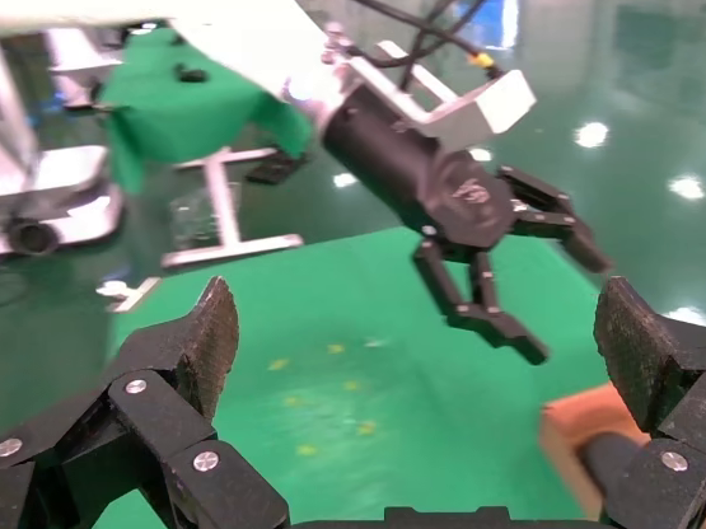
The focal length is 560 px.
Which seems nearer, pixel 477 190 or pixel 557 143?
pixel 477 190

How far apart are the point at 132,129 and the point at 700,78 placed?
3232mm

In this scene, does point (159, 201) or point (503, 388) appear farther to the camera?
point (159, 201)

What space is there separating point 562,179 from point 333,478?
7.127 ft

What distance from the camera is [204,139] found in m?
1.75

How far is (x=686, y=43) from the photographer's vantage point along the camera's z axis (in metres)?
3.70

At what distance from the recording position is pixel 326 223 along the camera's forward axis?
231.9 centimetres

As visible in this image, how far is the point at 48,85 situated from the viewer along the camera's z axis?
361.5 centimetres

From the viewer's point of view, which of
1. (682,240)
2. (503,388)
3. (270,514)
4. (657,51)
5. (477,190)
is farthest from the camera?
(657,51)

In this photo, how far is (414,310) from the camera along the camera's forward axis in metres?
0.69

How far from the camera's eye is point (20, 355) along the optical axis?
1811 millimetres

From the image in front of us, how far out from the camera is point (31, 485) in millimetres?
81

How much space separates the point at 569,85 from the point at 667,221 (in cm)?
143.9

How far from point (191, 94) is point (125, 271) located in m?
0.82

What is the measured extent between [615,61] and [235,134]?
111.28 inches

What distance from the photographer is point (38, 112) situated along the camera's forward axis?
10.505ft

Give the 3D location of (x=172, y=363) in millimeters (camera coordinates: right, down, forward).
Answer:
(-35, 19, 108)

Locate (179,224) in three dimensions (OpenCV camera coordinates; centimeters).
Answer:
(-70.6, -16.4, 230.5)

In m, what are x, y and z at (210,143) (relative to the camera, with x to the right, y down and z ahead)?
(-0.446, -0.383, 1.764)

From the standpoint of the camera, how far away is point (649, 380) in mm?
114

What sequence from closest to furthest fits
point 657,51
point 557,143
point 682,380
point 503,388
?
point 682,380 < point 503,388 < point 557,143 < point 657,51

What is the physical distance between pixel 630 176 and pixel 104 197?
2.28m
